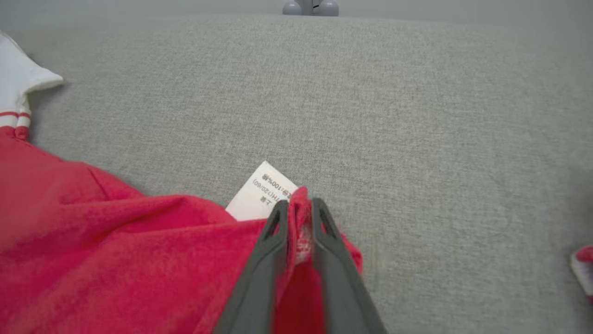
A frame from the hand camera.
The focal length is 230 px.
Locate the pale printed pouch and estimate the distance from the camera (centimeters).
No pale printed pouch in view, so I can't say.
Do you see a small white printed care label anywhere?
Yes
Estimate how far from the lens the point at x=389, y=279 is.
10.1 centimeters.
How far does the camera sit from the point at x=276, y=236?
7.8 centimeters, roughly.
